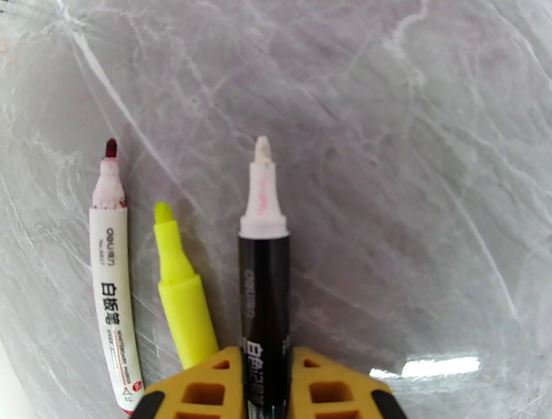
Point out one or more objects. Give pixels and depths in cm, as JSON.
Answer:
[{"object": "black-barrelled pen", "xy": [264, 295], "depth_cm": 7.3}, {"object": "yellow highlighter", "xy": [181, 302], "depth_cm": 8.8}, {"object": "white marker", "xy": [114, 302], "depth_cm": 9.7}]

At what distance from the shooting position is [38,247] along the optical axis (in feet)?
0.418

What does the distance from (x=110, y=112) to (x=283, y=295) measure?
0.319ft

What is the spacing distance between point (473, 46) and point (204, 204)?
4.22 inches

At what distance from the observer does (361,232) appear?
0.267 ft

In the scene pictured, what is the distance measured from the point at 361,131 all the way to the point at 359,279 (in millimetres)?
44

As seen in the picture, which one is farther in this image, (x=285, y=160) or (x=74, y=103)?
(x=74, y=103)

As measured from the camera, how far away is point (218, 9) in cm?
8.2

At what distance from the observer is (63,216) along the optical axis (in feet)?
0.378

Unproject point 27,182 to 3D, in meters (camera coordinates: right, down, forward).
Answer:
(-0.147, -0.021, 0.124)

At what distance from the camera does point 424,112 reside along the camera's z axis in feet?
0.234

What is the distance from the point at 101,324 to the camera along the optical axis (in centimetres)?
9.7

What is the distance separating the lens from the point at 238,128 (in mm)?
86

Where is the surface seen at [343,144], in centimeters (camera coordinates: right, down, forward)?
(2.1, -2.1, 7.9)

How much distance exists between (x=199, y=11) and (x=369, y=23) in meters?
0.061

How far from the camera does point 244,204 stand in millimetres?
89

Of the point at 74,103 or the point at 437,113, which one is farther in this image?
the point at 74,103

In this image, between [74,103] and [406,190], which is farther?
[74,103]
